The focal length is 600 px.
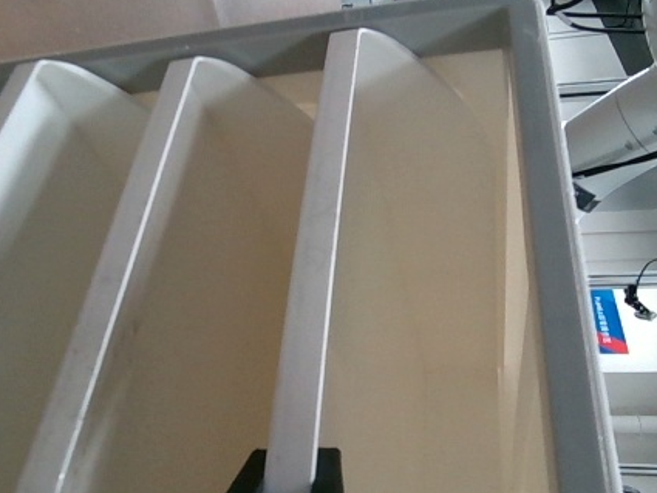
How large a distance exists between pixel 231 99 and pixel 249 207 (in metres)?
0.05

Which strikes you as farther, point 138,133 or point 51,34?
point 51,34

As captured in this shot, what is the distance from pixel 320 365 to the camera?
15.1 cm

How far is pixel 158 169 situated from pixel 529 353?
138 millimetres

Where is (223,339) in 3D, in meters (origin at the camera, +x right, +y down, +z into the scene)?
(-0.039, 0.035, 0.224)

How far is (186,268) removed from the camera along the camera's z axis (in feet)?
0.72

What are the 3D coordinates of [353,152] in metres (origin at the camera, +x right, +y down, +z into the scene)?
(0.010, -0.039, 0.247)

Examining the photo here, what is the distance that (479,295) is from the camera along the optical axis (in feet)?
1.06

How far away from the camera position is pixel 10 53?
352 mm

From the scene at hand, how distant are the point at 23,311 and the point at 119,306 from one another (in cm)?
7.3

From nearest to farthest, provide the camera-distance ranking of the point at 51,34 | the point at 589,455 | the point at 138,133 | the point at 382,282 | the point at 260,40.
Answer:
the point at 589,455 < the point at 260,40 < the point at 138,133 < the point at 382,282 < the point at 51,34

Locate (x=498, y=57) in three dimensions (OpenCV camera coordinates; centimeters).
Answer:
(6.6, -7.3, 23.3)

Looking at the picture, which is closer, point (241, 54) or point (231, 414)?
point (231, 414)

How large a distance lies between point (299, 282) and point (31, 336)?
12.7cm

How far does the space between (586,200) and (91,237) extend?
2.072 feet

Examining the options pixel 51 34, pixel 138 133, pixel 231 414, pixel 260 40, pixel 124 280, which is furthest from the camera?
pixel 51 34

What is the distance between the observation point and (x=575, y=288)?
0.15m

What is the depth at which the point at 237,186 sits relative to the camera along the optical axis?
0.26 meters

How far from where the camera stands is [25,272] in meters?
0.23

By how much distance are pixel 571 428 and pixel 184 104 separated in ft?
0.58

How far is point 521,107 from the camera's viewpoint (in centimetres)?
19.4

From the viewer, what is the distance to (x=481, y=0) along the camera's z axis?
0.731 ft

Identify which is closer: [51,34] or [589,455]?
[589,455]
